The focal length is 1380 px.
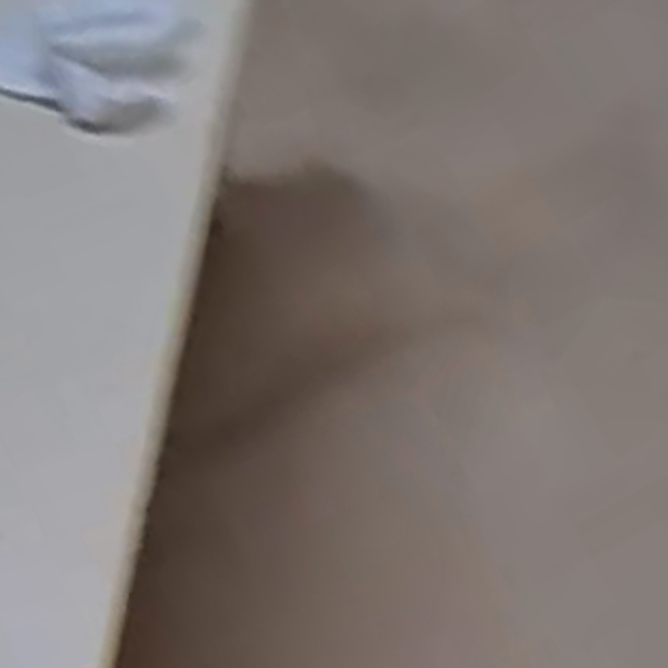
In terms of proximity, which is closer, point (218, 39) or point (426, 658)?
point (218, 39)

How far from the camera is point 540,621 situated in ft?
6.306

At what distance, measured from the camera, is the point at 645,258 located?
212.4 cm

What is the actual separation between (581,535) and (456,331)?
361 mm

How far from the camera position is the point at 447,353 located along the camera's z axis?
2077 millimetres

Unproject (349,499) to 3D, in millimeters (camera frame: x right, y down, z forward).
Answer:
(22, 238, 1970)

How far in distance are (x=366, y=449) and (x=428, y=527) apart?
0.143 metres

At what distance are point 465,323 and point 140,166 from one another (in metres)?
0.938

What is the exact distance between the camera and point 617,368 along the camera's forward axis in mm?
2037

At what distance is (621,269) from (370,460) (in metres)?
0.497

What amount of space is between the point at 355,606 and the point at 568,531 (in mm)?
322

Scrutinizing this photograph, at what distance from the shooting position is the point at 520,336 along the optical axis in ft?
6.864

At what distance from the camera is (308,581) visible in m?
1.947

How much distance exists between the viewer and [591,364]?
80.93 inches

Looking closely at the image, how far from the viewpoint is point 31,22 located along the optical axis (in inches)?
47.32

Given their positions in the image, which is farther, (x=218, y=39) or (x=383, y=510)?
(x=383, y=510)

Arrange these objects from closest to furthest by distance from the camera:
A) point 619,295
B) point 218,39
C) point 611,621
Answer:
point 218,39 → point 611,621 → point 619,295

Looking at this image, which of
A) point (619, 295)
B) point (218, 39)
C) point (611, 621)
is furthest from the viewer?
point (619, 295)

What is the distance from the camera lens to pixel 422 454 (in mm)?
2015

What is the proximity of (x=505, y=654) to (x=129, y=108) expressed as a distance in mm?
1043

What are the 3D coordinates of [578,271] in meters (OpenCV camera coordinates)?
(0.378, -0.095, 2.142)

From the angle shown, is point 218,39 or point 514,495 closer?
point 218,39

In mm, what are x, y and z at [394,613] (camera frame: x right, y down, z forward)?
(85, 394, 1930)
